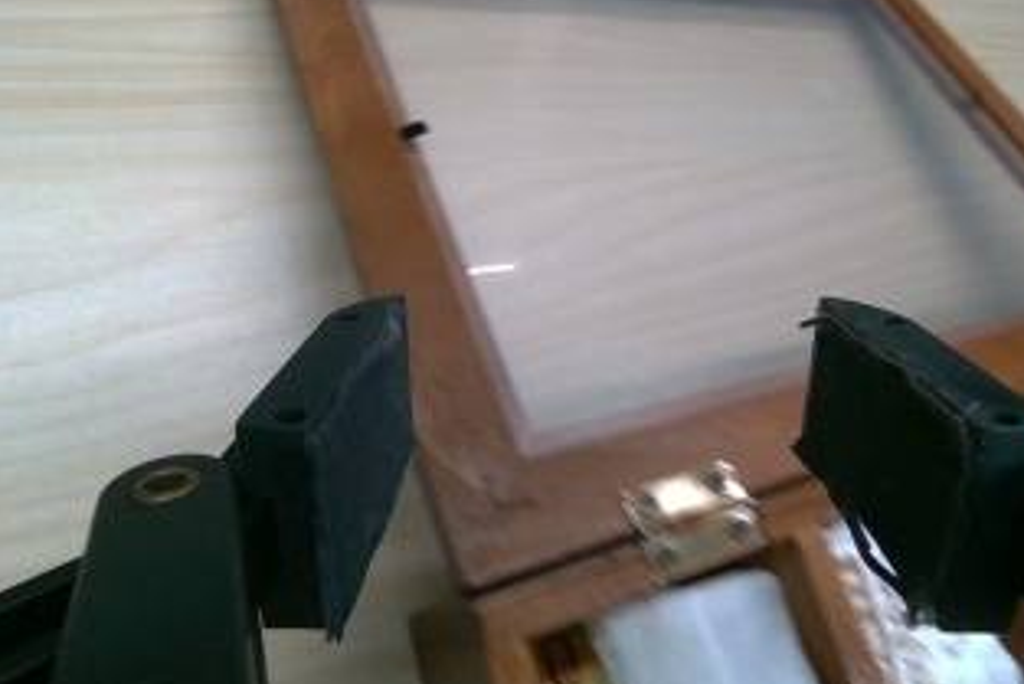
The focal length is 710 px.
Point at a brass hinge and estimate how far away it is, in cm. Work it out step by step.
Location: (695, 512)
Opposite edges: (678, 475), (713, 567)
Apparent size = sqrt((713 - 678)**2 + (567 - 475)**2) = 98 px
Physical size ~ 1.7 cm
Distance = focal length * physical size / apparent size = 710 * 1.7 / 98 = 12.3 cm
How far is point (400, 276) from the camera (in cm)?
13.5
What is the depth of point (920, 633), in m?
0.150
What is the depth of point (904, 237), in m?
0.263
